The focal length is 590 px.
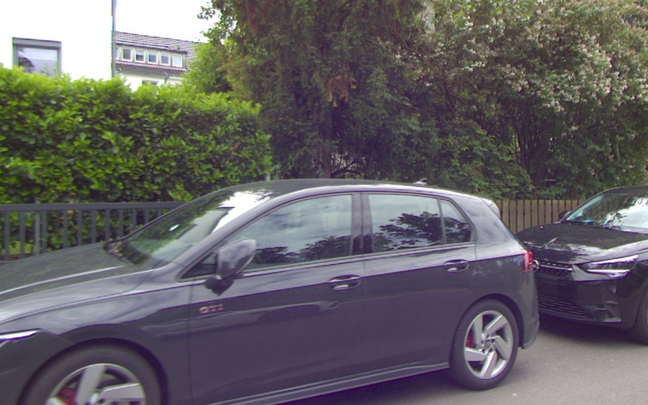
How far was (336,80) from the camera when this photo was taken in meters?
7.01

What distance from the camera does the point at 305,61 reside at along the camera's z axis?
22.9 ft

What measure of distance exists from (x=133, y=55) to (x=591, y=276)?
144ft

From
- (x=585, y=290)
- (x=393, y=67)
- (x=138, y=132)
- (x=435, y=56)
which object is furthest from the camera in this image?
(x=435, y=56)

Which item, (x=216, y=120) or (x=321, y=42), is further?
(x=321, y=42)

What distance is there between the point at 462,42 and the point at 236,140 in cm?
353

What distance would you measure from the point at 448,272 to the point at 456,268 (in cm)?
7

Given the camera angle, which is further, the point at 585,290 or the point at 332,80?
the point at 332,80

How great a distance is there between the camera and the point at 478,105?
924 cm

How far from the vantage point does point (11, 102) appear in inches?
234

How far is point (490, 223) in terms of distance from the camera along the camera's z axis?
4.38 meters

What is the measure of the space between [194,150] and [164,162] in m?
0.46

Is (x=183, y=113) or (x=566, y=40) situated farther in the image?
(x=566, y=40)

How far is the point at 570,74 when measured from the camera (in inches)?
350

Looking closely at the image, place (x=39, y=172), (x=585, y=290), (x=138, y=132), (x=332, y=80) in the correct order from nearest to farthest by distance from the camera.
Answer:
1. (x=585, y=290)
2. (x=39, y=172)
3. (x=138, y=132)
4. (x=332, y=80)

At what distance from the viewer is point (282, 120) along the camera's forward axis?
737 cm

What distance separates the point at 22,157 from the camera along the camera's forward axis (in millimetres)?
6309

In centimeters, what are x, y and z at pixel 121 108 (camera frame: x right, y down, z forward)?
(-219, -98, 646)

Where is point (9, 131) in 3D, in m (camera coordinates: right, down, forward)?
(-3.12, -0.69, 5.99)

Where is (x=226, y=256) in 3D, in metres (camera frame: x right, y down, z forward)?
(-0.51, 0.28, 3.19)

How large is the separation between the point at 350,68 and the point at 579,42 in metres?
4.08

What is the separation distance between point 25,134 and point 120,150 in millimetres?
906

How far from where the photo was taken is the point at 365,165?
331 inches
